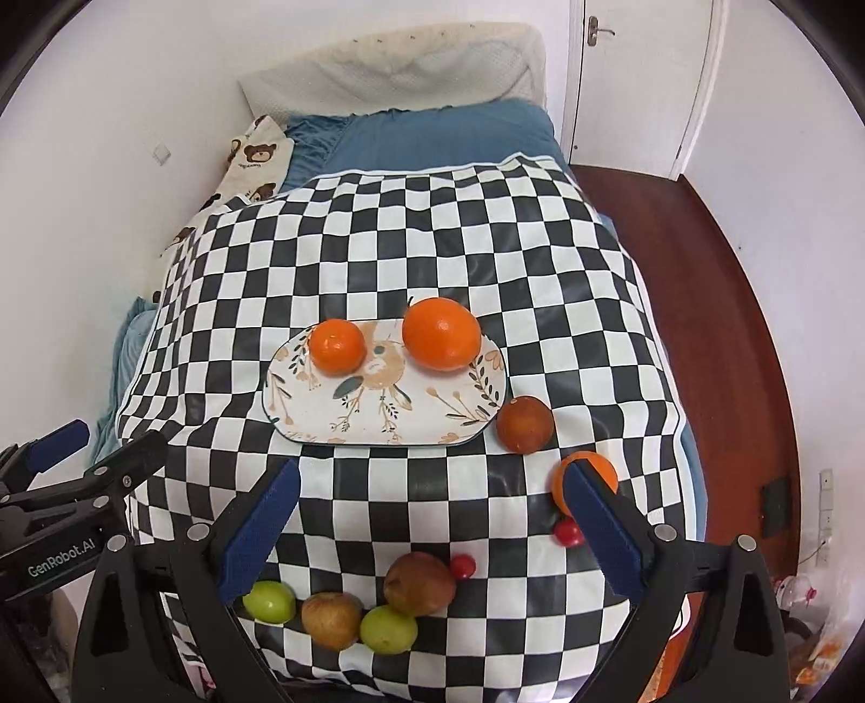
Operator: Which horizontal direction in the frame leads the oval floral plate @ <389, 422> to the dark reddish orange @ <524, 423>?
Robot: right
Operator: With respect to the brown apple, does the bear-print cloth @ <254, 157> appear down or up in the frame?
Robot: up
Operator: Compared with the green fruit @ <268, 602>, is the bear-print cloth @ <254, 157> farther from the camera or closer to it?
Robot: farther
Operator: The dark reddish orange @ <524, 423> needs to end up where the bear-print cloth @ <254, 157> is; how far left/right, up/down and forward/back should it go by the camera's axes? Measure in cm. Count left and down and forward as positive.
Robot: 85.9, -98.0, 81.9
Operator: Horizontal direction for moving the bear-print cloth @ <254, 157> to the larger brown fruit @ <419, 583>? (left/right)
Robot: right
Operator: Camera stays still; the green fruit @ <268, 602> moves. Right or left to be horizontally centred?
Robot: right
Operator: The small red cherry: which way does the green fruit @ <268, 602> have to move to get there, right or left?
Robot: right
